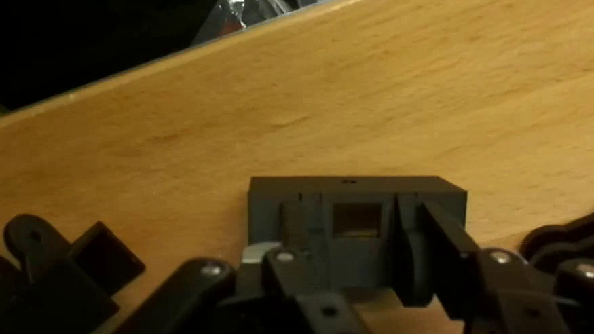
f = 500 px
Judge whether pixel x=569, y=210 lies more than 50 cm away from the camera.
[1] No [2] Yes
1

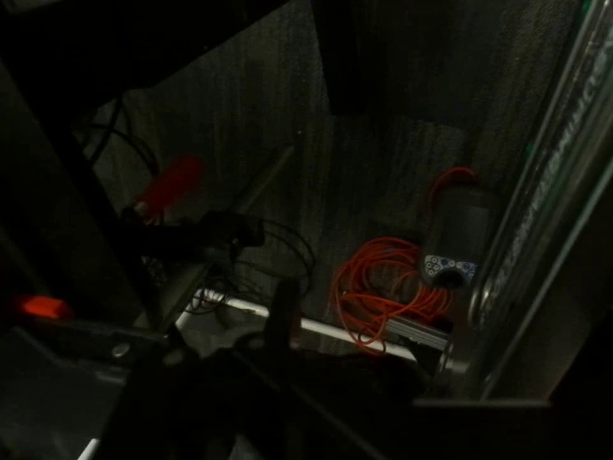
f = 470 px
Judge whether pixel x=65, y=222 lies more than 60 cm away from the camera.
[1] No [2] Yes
1

